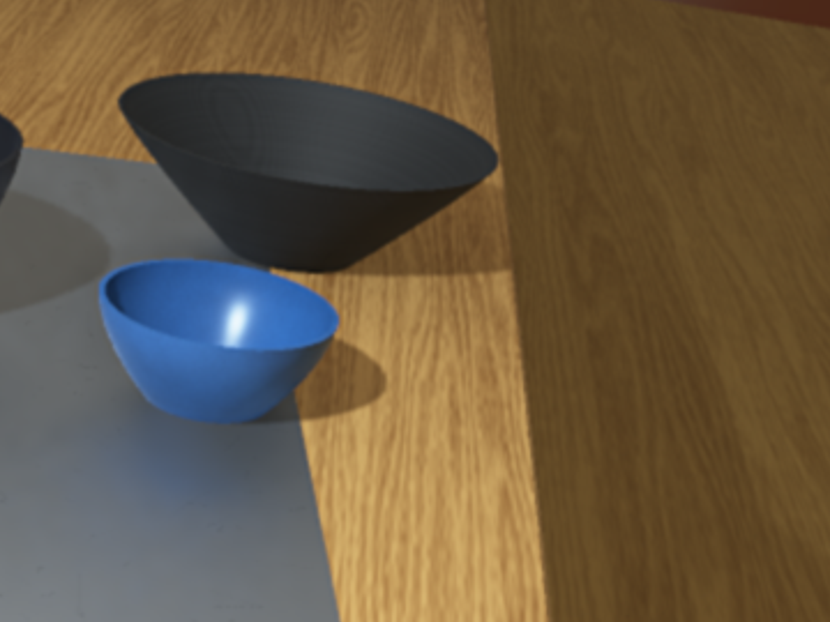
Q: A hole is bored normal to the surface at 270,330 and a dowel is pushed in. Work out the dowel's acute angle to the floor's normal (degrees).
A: 60
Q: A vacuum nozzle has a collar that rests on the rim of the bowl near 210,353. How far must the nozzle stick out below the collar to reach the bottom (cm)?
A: 3.2
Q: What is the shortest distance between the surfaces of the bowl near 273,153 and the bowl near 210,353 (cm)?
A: 5.5
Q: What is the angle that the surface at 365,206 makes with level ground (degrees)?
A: 49
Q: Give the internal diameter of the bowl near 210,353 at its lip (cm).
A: 7.9
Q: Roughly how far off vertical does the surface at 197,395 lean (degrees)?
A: 33
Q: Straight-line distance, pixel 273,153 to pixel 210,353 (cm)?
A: 26.5
